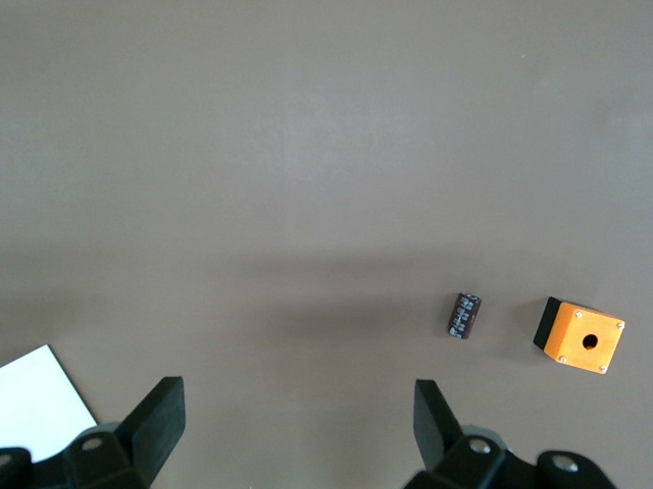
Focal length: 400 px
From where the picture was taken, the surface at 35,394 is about 21 inches away.
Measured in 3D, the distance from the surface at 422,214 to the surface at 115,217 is 17 inches.
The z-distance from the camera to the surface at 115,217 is 22 inches.
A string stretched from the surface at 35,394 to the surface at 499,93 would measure 30 inches.
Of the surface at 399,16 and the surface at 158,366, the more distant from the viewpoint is the surface at 158,366.
